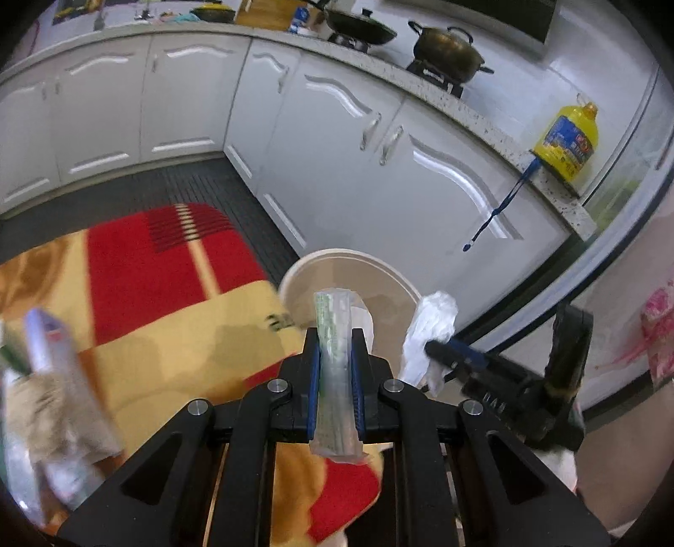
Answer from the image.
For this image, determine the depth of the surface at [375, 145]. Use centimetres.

57

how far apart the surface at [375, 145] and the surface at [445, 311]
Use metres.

0.47

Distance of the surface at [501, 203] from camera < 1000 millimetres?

yep

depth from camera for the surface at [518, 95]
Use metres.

0.61

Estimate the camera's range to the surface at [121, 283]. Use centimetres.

19

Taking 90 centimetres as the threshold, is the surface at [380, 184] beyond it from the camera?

nope

